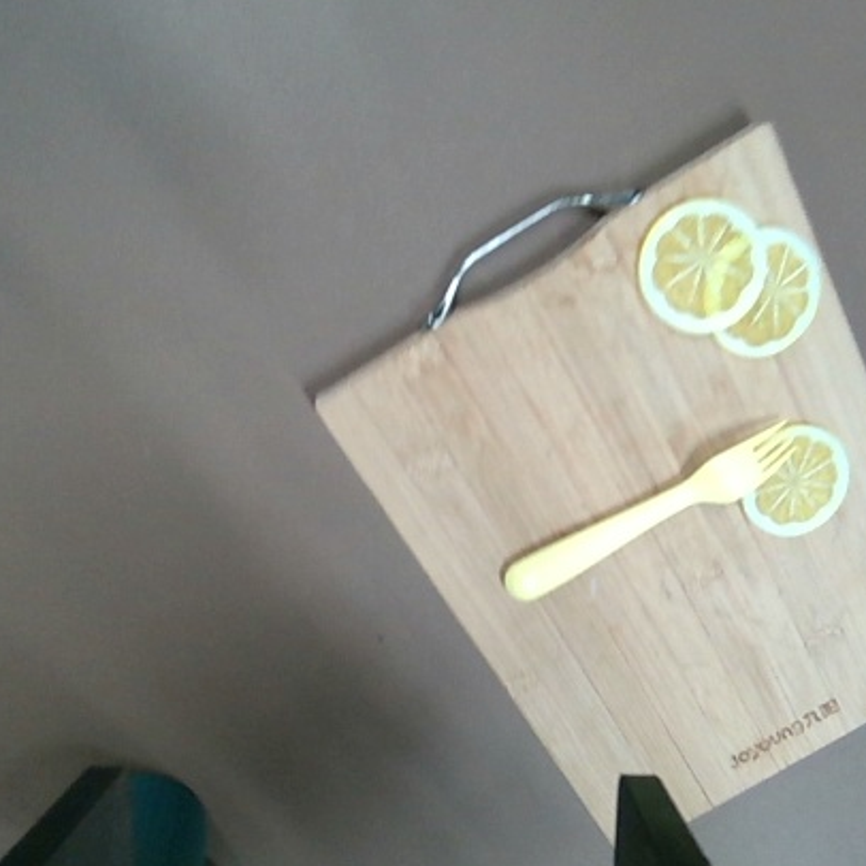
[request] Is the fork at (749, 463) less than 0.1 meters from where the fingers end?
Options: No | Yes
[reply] No
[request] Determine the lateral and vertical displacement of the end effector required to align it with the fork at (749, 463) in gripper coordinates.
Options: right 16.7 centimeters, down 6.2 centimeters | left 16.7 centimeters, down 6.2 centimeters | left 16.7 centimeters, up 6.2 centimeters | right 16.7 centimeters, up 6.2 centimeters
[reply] right 16.7 centimeters, up 6.2 centimeters
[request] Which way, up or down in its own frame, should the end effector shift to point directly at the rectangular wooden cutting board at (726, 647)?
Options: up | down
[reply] down
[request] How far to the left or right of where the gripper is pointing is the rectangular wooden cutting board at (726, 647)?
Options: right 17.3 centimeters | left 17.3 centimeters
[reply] right 17.3 centimeters
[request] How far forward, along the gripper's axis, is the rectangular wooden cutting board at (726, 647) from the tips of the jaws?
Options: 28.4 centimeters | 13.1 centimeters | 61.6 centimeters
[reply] 28.4 centimeters
